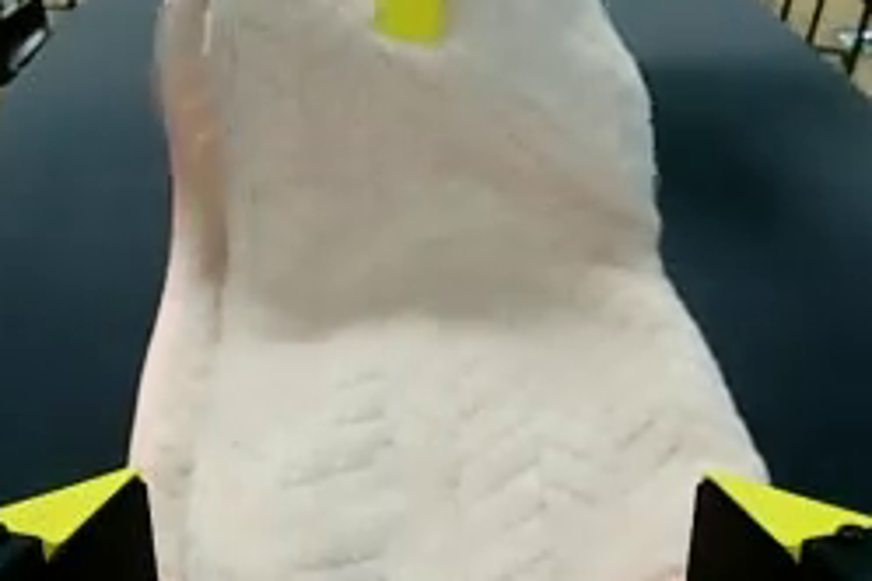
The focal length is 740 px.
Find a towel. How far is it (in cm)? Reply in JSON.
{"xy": [432, 421], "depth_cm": 23.2}
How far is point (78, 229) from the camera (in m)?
0.343
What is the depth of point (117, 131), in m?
0.422
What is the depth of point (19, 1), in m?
2.228
